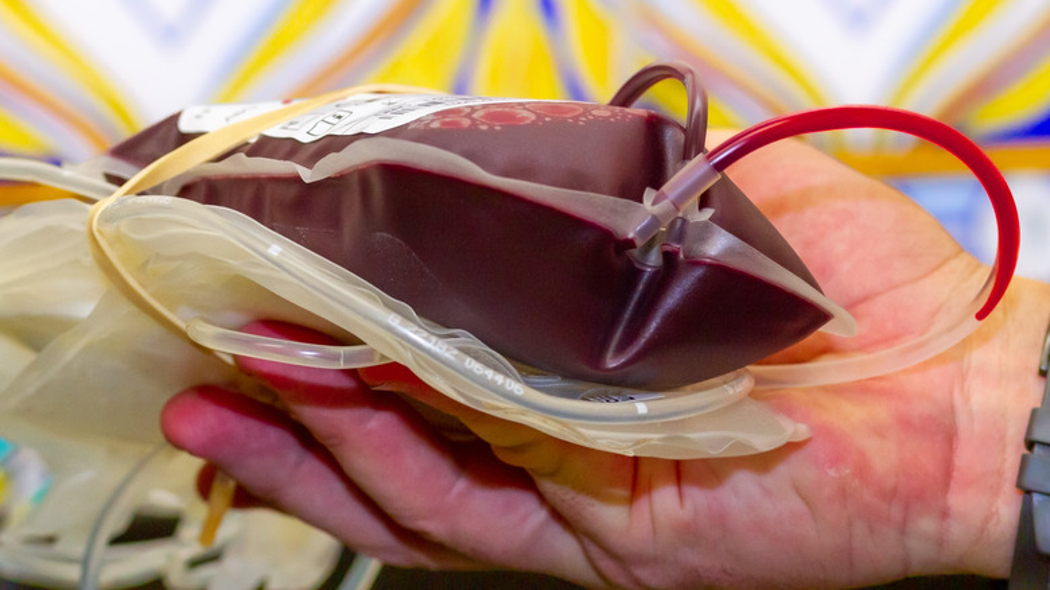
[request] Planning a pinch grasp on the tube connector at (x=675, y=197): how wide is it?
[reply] 0.6 cm
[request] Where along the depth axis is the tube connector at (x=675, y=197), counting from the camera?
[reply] 20.0 cm
